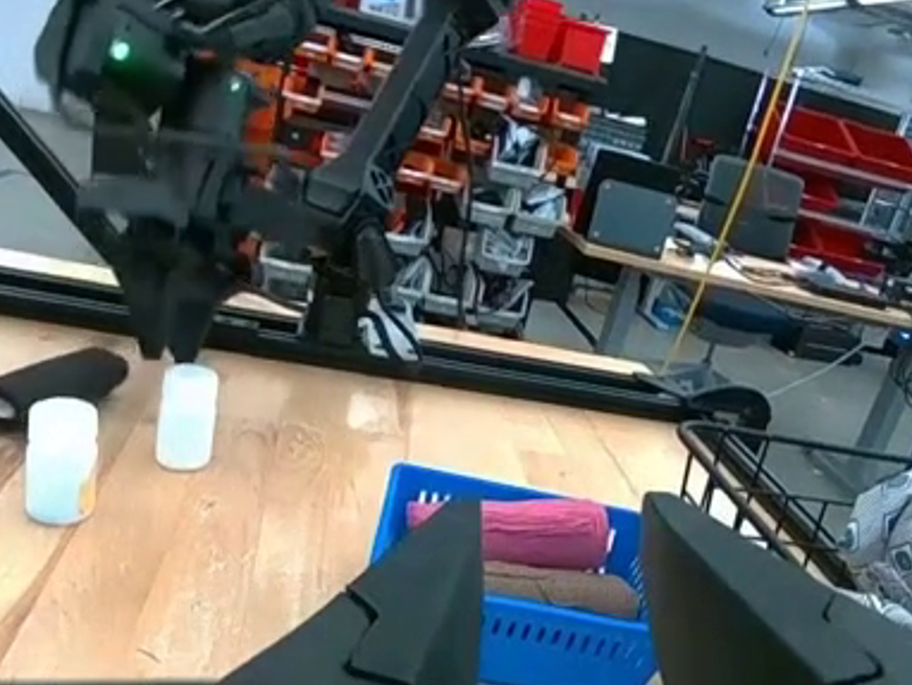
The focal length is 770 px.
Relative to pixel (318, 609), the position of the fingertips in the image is higher.
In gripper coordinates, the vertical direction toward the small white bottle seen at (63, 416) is down.
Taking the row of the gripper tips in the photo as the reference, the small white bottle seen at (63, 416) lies above it.
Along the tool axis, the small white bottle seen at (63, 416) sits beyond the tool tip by 27.6cm.
